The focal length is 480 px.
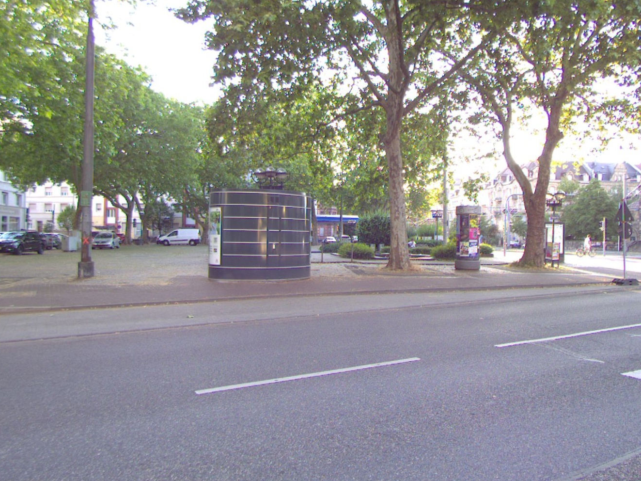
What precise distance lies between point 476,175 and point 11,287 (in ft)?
86.0

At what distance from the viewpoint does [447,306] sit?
35.9 feet

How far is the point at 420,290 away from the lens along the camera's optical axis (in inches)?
552

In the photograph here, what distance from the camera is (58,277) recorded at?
47.7 feet

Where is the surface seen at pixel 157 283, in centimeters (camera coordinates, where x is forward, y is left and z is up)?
(1349, 456, -115)

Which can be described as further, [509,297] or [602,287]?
[602,287]

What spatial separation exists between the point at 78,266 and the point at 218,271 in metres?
4.50

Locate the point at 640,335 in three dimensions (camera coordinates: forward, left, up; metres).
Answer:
(7.33, -4.96, -1.42)

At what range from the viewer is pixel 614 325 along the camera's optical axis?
8.22 metres

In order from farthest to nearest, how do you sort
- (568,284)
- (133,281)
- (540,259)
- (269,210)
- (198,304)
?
(540,259) > (568,284) > (269,210) > (133,281) > (198,304)

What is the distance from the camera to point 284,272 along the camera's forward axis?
14994 millimetres

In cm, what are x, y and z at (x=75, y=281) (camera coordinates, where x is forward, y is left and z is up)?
(1352, 685, -110)

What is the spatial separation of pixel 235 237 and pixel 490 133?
1941 cm

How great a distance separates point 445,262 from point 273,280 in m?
12.0

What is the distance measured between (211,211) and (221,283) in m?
2.27

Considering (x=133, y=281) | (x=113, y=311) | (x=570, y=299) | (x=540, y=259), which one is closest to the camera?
(x=113, y=311)

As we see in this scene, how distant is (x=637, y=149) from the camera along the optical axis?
2424 cm

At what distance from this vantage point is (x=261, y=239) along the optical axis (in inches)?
577

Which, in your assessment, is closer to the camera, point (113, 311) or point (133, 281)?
point (113, 311)

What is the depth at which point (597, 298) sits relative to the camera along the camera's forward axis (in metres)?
12.2

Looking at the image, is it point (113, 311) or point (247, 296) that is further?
point (247, 296)

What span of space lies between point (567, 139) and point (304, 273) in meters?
23.0

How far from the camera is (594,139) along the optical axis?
27.1 meters
